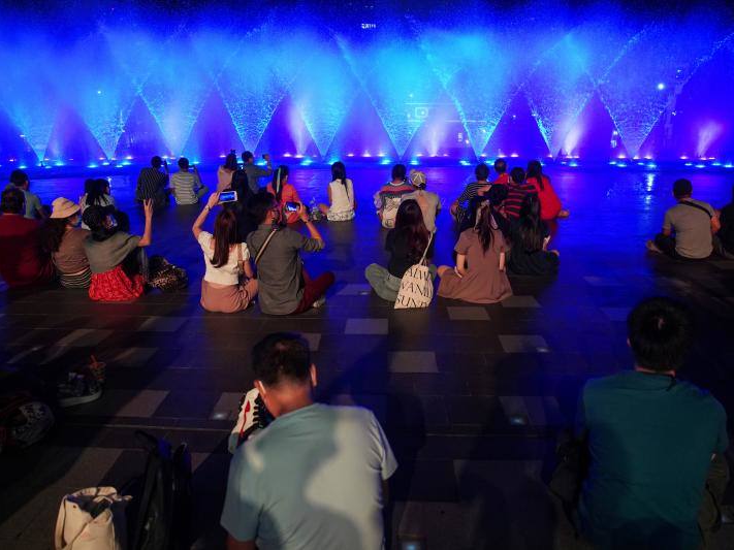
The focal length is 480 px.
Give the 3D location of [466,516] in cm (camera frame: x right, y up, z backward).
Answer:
(57, -139, -278)

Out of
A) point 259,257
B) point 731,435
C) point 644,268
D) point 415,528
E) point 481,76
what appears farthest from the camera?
point 481,76

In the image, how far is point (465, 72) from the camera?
29.8m

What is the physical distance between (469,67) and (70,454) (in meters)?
30.7

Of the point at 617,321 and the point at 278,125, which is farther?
the point at 278,125

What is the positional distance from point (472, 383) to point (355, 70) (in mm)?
31592

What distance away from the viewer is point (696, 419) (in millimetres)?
2126

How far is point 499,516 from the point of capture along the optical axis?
2.78 m

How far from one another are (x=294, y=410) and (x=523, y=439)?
87.0 inches

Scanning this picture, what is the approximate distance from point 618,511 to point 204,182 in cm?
1882

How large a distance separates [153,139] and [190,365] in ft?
112

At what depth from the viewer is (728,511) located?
9.18 feet

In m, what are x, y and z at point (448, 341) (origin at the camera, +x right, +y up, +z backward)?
(0.86, -0.69, -5.07)

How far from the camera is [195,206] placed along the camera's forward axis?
13.9 metres

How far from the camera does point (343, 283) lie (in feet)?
23.0

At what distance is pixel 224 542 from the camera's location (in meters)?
2.67

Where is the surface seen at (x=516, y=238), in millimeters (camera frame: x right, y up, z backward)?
(2203, 533, -7120)

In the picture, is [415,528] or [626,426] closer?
[626,426]

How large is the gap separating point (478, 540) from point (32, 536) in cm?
249

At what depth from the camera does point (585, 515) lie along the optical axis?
2.44 metres

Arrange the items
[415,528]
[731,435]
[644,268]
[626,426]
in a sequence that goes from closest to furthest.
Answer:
1. [626,426]
2. [415,528]
3. [731,435]
4. [644,268]

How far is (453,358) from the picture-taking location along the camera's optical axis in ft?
15.4

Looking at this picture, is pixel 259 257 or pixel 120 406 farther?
pixel 259 257
